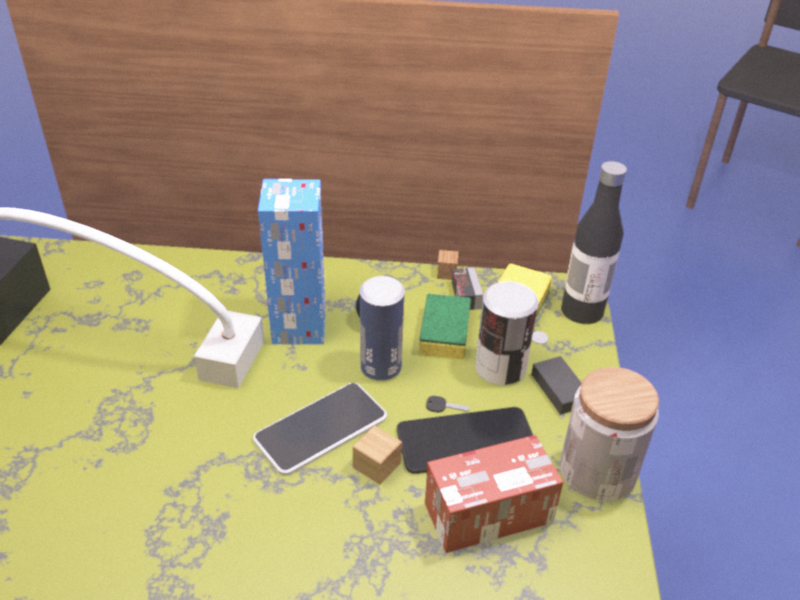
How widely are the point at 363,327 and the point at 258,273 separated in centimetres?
27.3

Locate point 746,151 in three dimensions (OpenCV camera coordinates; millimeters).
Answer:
(1340, -574, 3223)

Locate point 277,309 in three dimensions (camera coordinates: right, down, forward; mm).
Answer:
(-156, 12, 1058)

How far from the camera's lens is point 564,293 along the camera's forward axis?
1148 millimetres

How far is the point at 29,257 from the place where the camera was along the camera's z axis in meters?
1.108

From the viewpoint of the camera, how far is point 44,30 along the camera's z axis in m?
1.391

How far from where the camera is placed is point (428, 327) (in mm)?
1087

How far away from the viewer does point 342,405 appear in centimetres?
100.9

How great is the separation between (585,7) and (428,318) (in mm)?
3677

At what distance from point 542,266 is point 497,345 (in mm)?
655

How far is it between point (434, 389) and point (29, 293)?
1.841 ft

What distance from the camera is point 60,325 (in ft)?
3.663

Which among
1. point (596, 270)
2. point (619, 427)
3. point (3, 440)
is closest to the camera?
point (619, 427)

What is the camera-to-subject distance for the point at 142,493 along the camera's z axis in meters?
0.914

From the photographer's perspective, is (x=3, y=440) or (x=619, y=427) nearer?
(x=619, y=427)

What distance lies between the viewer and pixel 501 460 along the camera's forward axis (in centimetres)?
87.1

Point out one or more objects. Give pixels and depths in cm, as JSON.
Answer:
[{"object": "key", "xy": [441, 405], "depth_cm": 102.0}, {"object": "can", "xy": [505, 332], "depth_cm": 99.0}]

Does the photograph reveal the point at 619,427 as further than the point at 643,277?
No
